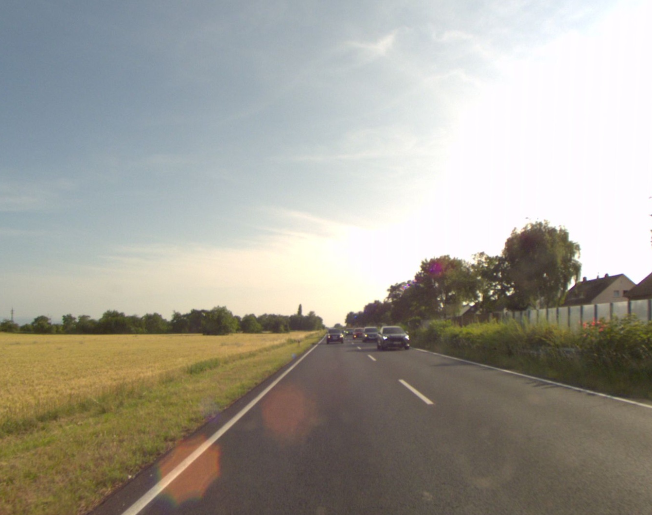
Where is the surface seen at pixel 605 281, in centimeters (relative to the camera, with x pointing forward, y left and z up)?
(7091, -4523, -409)

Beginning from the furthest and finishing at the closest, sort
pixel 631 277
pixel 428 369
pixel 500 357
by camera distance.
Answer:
pixel 631 277 → pixel 500 357 → pixel 428 369

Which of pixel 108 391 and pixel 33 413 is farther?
pixel 108 391

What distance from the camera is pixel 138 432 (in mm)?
7089

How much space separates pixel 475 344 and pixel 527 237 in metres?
33.9

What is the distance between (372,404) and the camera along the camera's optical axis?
912 centimetres

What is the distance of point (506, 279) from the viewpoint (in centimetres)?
5652

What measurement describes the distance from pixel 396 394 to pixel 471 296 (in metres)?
65.5

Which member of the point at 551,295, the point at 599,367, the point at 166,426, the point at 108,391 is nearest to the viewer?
the point at 166,426

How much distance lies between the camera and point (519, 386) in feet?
36.3

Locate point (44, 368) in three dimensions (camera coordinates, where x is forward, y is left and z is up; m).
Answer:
(21.47, 13.83, -5.54)

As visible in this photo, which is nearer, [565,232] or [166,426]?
[166,426]

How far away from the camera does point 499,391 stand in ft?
33.9

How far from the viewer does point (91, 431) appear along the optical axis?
312 inches

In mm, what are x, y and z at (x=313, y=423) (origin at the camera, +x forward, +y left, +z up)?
(7437, 201, -2937)

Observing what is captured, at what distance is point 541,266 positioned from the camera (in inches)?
1959

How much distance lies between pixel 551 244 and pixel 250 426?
50.3 metres

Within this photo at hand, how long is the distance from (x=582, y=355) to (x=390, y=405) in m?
7.25

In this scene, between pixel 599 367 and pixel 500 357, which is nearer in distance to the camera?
pixel 599 367

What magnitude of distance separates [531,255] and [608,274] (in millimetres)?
31973

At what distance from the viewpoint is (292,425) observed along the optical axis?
7.31m

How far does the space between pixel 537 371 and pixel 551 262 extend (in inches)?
1585

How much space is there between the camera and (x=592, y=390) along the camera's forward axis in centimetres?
1013
